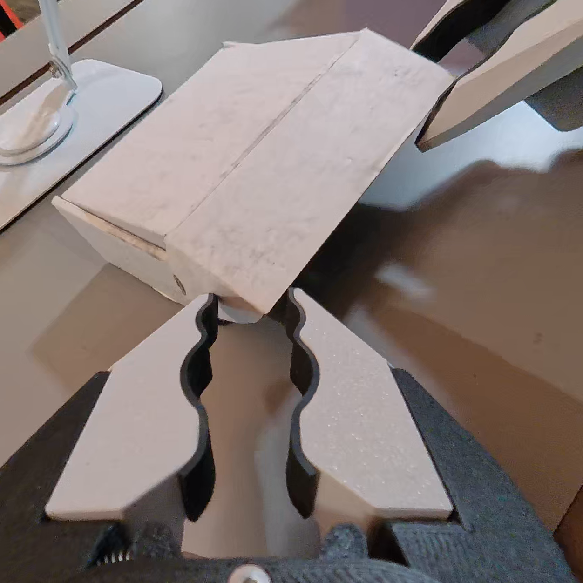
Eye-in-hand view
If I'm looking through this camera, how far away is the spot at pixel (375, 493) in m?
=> 0.064 m
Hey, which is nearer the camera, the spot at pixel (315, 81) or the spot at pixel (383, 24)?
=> the spot at pixel (315, 81)
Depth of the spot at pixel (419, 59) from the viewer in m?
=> 0.193 m
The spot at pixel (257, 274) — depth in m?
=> 0.141 m
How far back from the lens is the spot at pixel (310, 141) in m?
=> 0.171 m
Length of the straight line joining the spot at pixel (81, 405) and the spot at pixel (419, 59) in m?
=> 0.203 m
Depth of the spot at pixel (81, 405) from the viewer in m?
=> 0.077 m
